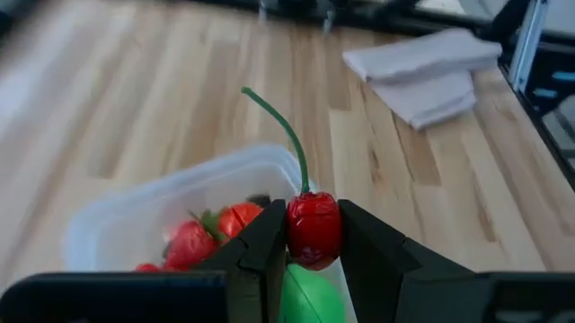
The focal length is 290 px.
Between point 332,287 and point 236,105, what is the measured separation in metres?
0.243

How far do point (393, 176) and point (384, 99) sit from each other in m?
0.125

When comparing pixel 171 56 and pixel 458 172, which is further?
pixel 171 56

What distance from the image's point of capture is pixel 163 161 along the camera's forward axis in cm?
30.3

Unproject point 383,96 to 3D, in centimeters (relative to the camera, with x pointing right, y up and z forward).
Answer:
(13.1, 9.6, 40.7)

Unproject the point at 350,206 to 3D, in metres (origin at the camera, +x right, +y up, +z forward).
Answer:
(0.021, -0.014, 0.098)

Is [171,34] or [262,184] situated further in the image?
[171,34]

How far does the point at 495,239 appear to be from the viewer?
311 millimetres

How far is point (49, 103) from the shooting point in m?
0.321

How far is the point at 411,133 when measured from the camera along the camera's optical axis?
0.382 metres

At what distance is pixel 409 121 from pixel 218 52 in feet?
0.920

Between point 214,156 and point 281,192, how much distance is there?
0.319ft

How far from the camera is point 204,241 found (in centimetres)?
21.4

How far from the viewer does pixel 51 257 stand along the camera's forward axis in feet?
0.777

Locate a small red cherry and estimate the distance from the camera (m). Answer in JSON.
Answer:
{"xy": [314, 231], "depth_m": 0.092}

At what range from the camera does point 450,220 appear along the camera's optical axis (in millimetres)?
316

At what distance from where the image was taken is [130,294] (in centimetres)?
3.5

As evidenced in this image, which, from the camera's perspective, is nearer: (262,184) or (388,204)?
(262,184)
